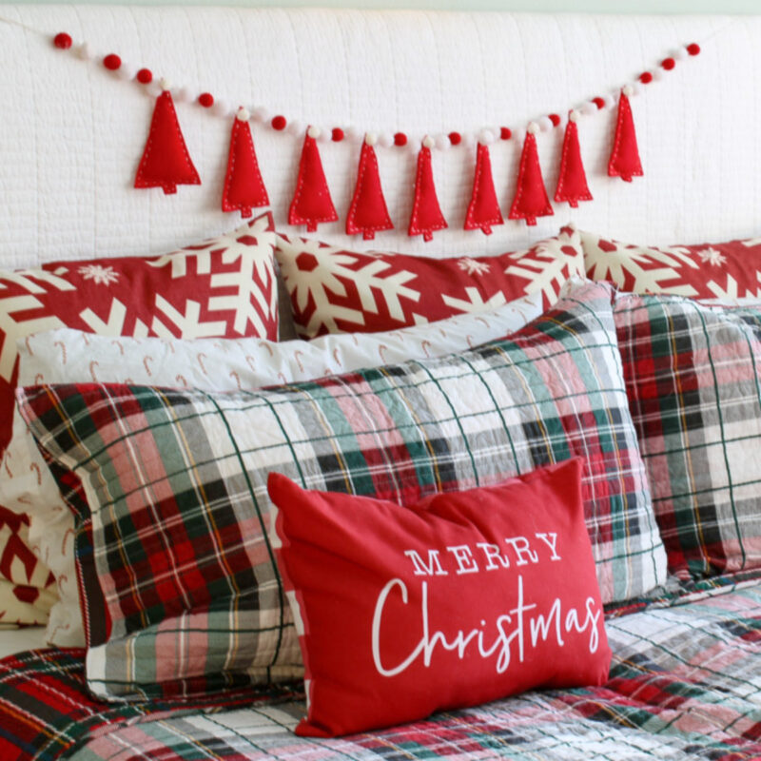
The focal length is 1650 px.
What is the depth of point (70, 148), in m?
2.252
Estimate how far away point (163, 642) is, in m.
1.832
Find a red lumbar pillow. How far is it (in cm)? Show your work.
Pixel: (439, 598)
Endpoints: (294, 613), (596, 581)
Span in the image = √((596 − 294)² + (613 − 581)²) = 304 px
True span ≈ 33.0 cm
Depth = focal length × true span ÷ span in the image = 1650 × 33.0 ÷ 304 = 179.1 cm
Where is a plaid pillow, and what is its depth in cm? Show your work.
Pixel: (327, 440)
Endpoints: (80, 555), (622, 402)
Span in the image = √((622 − 80)² + (555 − 402)²) = 563 px
True span ≈ 64.2 cm
Depth = focal length × true span ÷ span in the image = 1650 × 64.2 ÷ 563 = 188.2 cm
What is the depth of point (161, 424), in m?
1.858
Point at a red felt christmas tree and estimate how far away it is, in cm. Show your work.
Pixel: (243, 171)
Endpoints: (240, 108), (244, 216)
Span in the image = √((244 − 240)² + (216 − 108)²) = 108 px
True span ≈ 15.4 cm
Depth = focal length × true span ÷ span in the image = 1650 × 15.4 ÷ 108 = 235.3 cm
